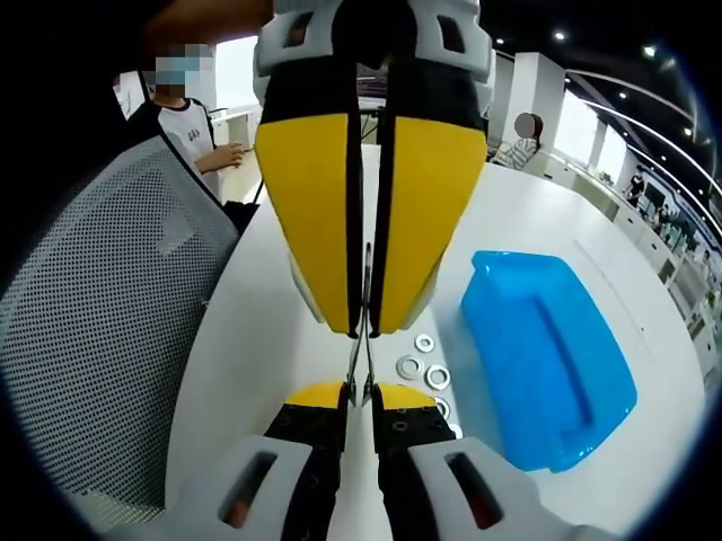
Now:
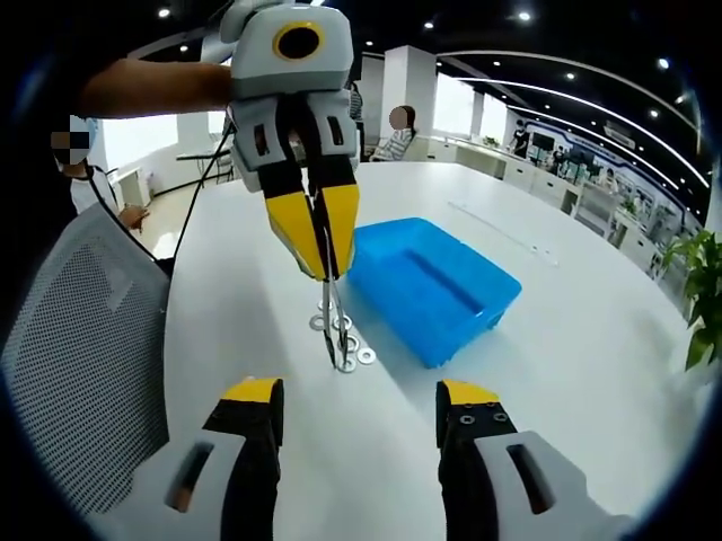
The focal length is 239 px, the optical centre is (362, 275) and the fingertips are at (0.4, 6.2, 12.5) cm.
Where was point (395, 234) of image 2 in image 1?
[531, 271]
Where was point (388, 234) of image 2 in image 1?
[524, 269]
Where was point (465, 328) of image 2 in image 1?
[571, 443]
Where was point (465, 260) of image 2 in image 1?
[593, 333]
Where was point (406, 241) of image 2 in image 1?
[540, 284]
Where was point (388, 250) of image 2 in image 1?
[517, 290]
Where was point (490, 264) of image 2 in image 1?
[617, 349]
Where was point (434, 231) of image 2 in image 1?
[574, 282]
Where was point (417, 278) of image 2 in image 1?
[538, 342]
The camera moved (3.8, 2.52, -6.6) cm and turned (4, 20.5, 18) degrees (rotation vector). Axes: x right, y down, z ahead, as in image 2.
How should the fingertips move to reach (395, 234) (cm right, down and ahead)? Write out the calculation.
In image 1: (531, 271)
Lens distortion: too large to triangulate
Depth by eye ≈ 29.9 cm
Right of the camera = (x − centre x) × depth / focal length = (395 − 362) × 29.9 / 239 = 4.1 cm
Down from the camera = (y − centre y) × depth / focal length = (234 − 275) × 29.9 / 239 = -5.1 cm
From the fingertips = (right, down, depth) − fingertips = (4.1, -5.1, 29.9) − (0.4, 6.2, 12.5) = (3.7, -11.3, 17.4) cm
Between the fingers? no
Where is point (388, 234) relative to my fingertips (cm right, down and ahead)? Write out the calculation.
In image 1: (524, 269)
Lens distortion: too large to triangulate
Depth by eye ≈ 29.3 cm
Right of the camera = (x − centre x) × depth / focal length = (388 − 362) × 29.3 / 239 = 3.2 cm
Down from the camera = (y − centre y) × depth / focal length = (234 − 275) × 29.3 / 239 = -5.0 cm
From the fingertips = (right, down, depth) − fingertips = (3.2, -5.0, 29.3) − (0.4, 6.2, 12.5) = (2.8, -11.2, 16.8) cm
Between the fingers? no
